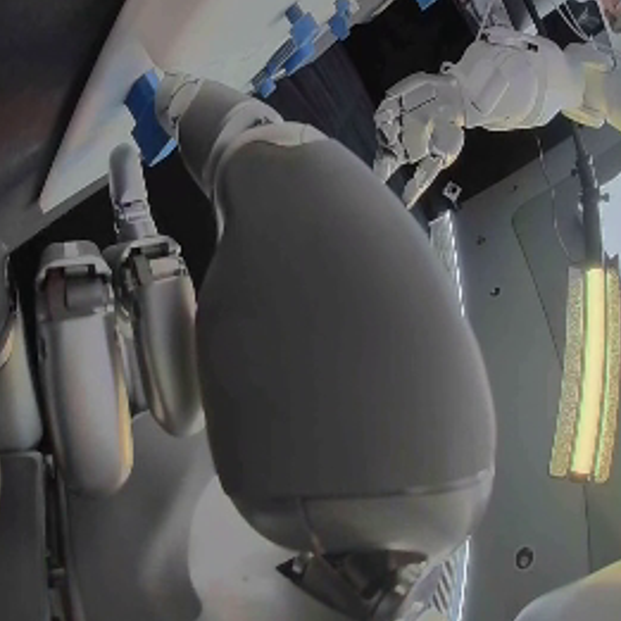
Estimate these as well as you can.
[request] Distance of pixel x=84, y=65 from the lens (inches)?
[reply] approx. 2.8 inches
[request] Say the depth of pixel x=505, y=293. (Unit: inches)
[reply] approx. 82.3 inches
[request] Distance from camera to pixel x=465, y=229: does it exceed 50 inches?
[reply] yes
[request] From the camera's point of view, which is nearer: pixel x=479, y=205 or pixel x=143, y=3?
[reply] pixel x=143, y=3
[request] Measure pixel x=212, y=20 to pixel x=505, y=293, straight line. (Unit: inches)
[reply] approx. 96.1 inches
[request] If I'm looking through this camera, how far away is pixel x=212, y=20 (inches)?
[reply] approx. 2.8 inches
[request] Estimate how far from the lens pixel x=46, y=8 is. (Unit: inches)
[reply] approx. 1.6 inches
